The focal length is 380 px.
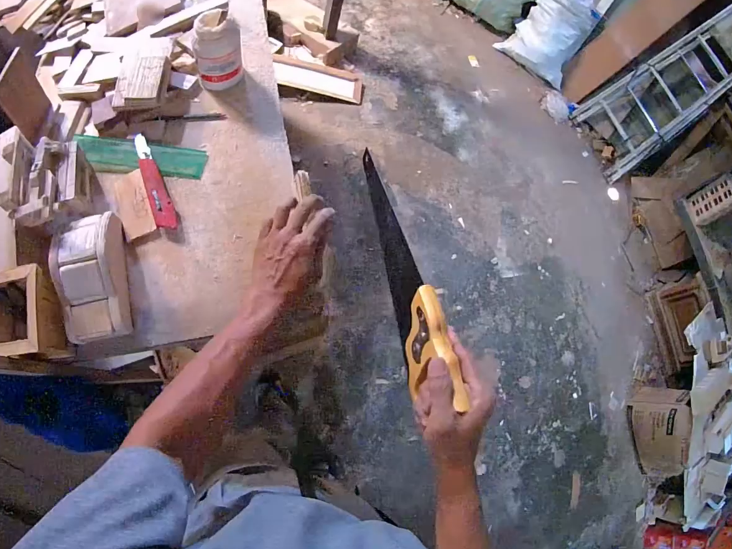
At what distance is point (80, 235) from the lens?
383 mm

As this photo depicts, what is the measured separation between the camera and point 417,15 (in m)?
1.929

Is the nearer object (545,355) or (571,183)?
(545,355)

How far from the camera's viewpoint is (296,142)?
1.558m

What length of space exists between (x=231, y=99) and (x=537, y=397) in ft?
5.166

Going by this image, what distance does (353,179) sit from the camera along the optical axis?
156.4 centimetres

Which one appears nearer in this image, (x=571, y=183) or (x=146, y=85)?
(x=146, y=85)

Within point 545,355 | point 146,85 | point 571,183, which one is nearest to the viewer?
point 146,85

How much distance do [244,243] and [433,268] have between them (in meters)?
1.120

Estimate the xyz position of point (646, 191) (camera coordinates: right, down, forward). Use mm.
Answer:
(1729, -493, 1839)

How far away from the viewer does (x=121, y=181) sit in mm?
475

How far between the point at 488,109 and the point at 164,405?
6.730 ft

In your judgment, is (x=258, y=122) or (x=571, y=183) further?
(x=571, y=183)

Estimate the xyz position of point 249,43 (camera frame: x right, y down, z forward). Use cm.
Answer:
(-21.0, -42.3, 58.6)

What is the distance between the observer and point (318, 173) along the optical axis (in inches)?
60.35

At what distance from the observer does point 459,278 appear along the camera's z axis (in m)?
1.554

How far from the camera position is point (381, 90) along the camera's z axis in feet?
5.725

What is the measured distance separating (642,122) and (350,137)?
1.664m

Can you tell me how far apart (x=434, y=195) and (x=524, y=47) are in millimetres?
1141

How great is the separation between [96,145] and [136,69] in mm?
135

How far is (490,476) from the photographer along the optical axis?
136.3cm

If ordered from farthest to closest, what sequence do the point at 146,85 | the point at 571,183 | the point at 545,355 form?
the point at 571,183 → the point at 545,355 → the point at 146,85

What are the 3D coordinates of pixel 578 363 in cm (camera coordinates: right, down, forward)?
(100.4, 42.6, 157.1)
